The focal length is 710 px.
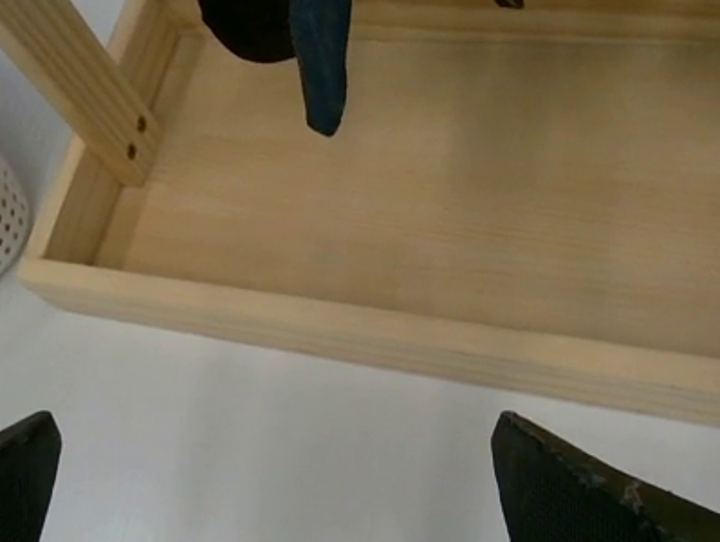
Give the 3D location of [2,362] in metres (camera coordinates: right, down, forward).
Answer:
(-0.235, 0.059, 0.441)

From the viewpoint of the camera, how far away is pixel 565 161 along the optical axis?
0.421 metres

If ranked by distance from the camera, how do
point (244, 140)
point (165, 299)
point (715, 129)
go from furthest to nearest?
point (244, 140) > point (715, 129) > point (165, 299)

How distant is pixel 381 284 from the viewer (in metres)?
0.410

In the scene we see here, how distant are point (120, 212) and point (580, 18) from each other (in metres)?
0.310

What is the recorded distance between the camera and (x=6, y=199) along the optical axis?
1.465 feet

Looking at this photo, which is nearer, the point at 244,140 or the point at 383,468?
the point at 383,468

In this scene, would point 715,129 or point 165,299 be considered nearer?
point 165,299

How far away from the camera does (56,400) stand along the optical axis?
42.1 centimetres

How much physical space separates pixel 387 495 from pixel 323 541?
4.0 cm

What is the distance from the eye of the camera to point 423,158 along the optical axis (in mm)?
440

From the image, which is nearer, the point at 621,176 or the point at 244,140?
the point at 621,176

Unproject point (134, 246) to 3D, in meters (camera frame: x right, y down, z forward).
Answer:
(-0.148, -0.016, 0.455)

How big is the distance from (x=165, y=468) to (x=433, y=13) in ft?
1.052

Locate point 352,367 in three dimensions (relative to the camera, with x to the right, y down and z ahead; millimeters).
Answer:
(-4, 54, 395)

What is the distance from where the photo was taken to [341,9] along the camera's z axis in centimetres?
22.2

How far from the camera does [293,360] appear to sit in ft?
1.323

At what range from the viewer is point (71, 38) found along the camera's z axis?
0.389m

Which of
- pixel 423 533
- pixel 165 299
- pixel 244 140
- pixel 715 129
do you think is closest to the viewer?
pixel 423 533

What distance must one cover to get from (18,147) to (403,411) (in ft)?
1.172

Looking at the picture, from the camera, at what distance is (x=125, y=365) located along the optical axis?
423 mm

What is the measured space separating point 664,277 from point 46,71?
344 mm

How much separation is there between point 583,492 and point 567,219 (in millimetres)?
314
